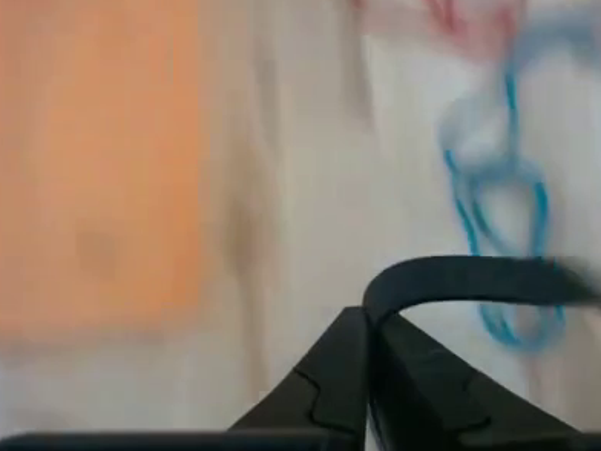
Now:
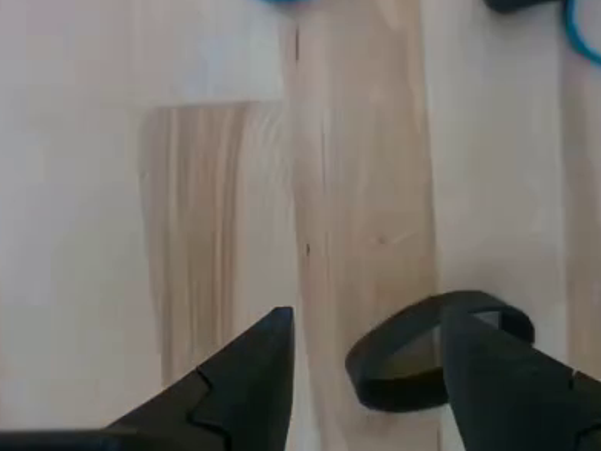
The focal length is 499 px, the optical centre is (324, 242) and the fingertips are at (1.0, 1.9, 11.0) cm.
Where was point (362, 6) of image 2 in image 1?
[587, 350]
